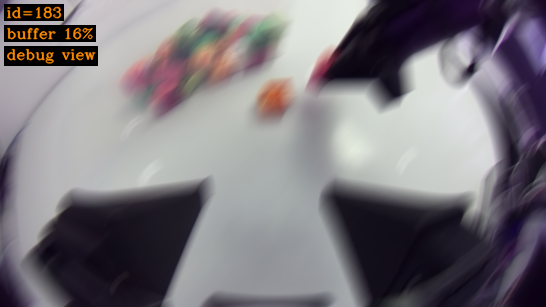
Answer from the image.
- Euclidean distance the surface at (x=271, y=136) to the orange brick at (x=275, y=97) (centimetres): 5.0
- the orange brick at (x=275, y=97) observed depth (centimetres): 23.9
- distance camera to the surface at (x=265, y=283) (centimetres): 15.6
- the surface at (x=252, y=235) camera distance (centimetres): 18.0
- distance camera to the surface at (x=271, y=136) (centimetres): 23.1
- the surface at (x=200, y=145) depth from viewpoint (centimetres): 22.3
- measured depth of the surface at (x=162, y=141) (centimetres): 22.4
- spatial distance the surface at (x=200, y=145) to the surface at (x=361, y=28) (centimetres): 22.8
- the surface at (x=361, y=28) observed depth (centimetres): 16.5
